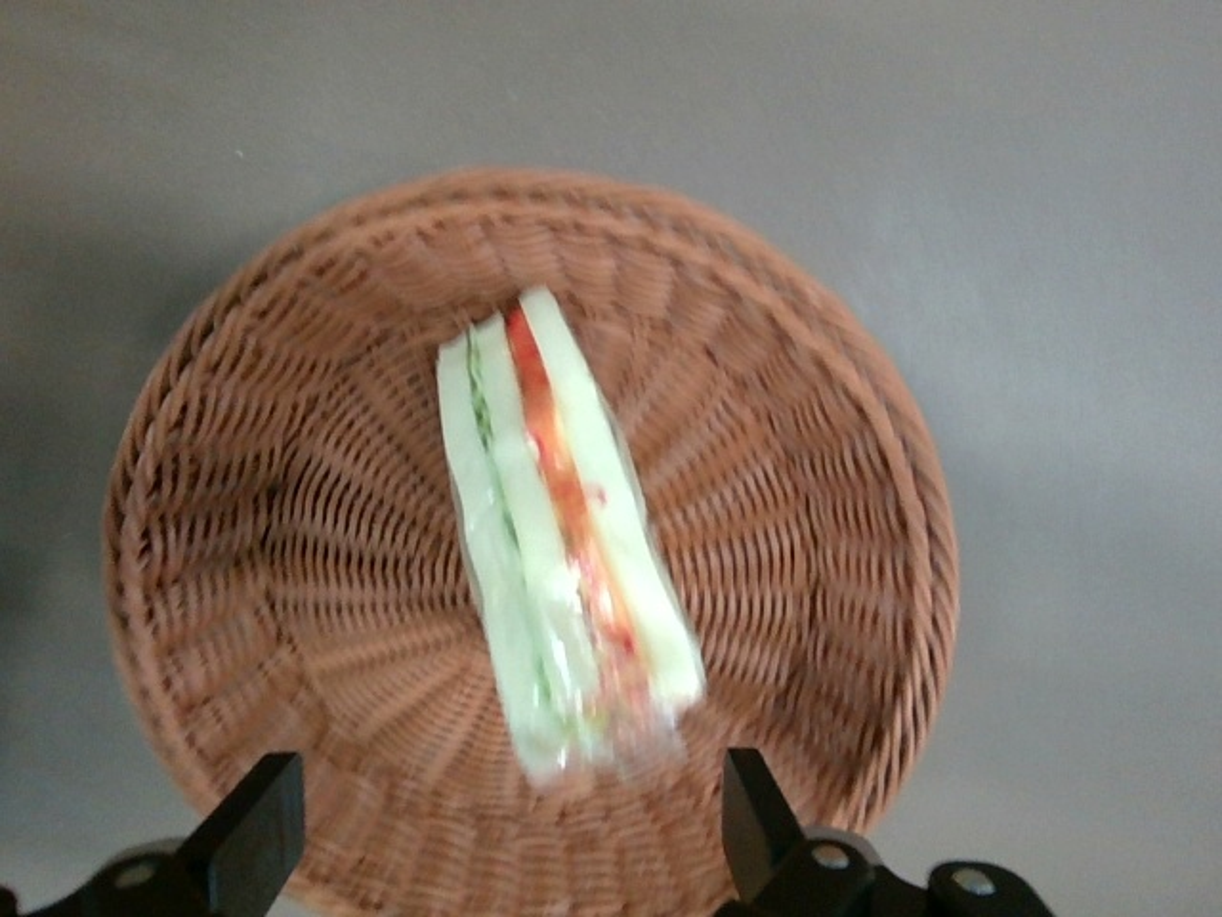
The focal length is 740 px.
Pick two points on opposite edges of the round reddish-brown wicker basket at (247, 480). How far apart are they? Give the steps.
True size ≈ 28.5 cm
Opposite edges: (105, 543), (955, 543)
Size in pixels = 955 - 105 = 850 px
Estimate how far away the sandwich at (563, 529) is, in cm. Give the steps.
True size ≈ 5.1 cm
Opposite edges: (466, 556), (643, 508)
Size in pixels = sqrt((643 - 466)^2 + (556 - 508)^2) = 183 px
Depth = focal length * true size / size in pixels = 740 * 5.1 / 183 = 20.6 cm
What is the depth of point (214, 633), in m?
0.28
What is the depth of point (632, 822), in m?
0.31
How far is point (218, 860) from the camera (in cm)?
10.2
